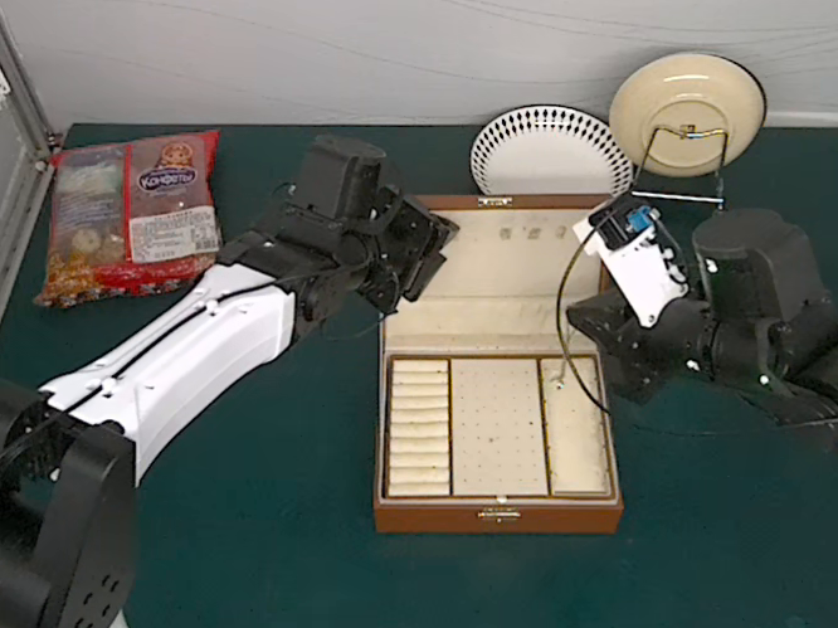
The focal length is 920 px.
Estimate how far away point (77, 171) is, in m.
1.125
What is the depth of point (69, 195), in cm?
111.3
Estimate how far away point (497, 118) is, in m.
1.204
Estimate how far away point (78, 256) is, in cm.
105.4
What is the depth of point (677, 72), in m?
1.043
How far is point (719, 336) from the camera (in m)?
0.627
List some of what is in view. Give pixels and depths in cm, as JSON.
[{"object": "red snack bag", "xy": [140, 214], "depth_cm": 109.4}, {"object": "wire plate stand", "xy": [634, 189], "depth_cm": 113.6}, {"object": "cream plate", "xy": [680, 116], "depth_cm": 105.5}]
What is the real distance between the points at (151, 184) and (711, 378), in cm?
72.3
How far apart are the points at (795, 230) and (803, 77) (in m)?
0.709
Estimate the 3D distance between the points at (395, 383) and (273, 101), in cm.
47.2
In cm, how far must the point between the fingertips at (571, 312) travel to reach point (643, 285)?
11.0
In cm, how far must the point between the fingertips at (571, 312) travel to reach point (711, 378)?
14.6
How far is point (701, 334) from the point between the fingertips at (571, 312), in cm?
14.7
